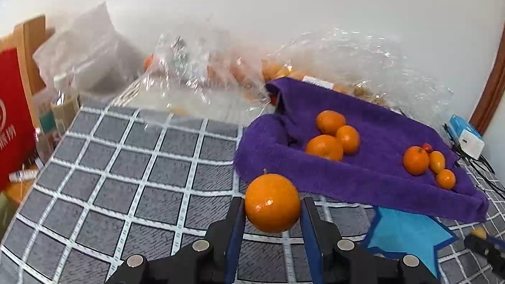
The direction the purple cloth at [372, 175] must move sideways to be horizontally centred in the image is left.
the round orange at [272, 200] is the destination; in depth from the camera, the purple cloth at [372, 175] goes closer
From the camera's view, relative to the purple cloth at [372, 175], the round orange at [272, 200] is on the left.
